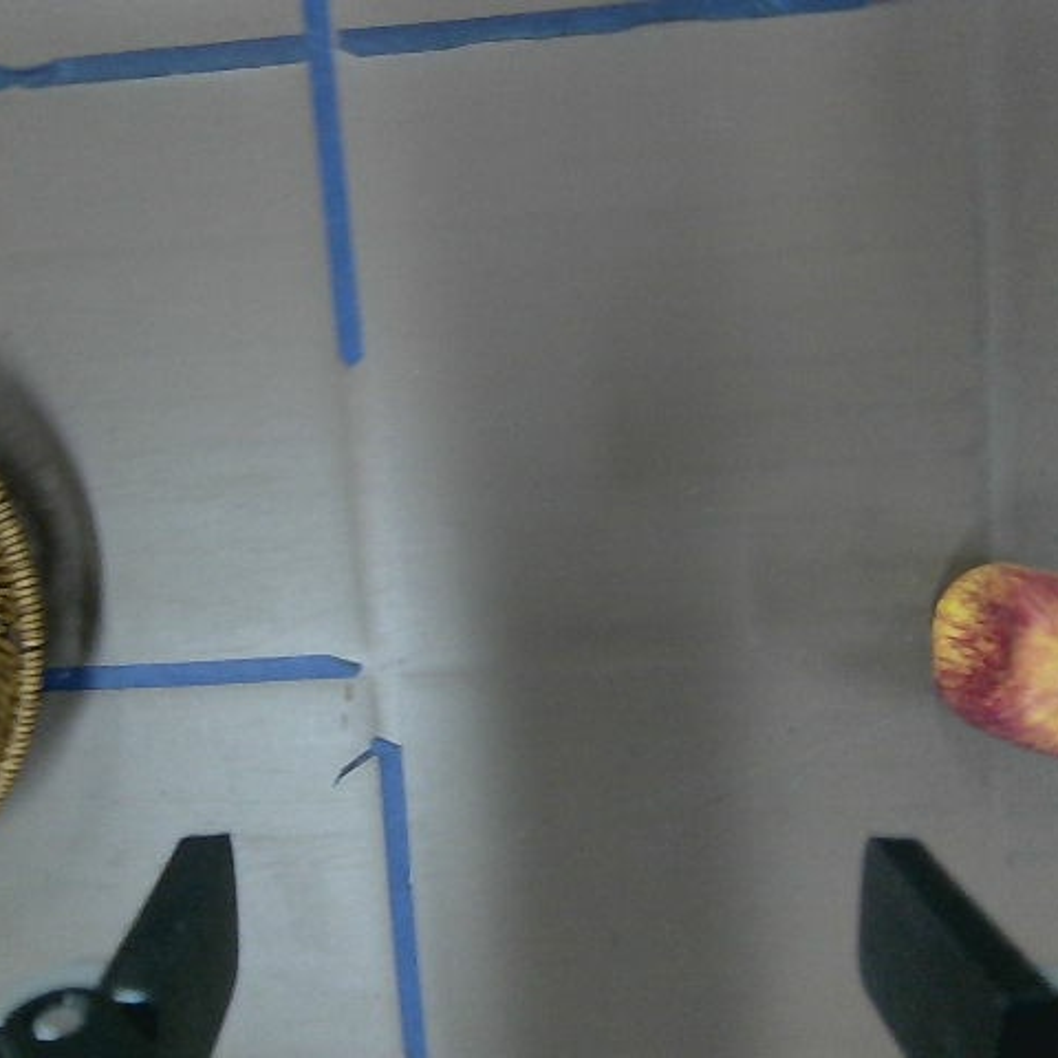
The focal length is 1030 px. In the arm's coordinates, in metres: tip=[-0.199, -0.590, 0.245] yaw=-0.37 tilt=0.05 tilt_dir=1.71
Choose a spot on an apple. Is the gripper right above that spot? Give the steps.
Apple: at (1037, 649)
Where the gripper would land: (515, 526)
Error right in the image ≈ 0.168 m
Error up in the image ≈ -0.031 m
Image right, in the arm's axes = (cos(yaw), sin(yaw)) = (cos(-0.37), sin(-0.37)) = (0.932, -0.362)
Image up, in the arm's axes = (-sin(yaw), cos(yaw)) = (0.362, 0.932)
Move = error right · image right + error up · image up = 0.168 · (0.932, -0.362) + (-0.031) · (0.362, 0.932) = (0.145, -0.090) m
New position = tip + move = (-0.199, -0.590) + (0.145, -0.090) = (-0.054, -0.680) m
Length of the move = √(0.145² + (-0.090)²) = 0.171 m
Lined up (within 0.02 m)? 0.171 ≥ 0.02, so no
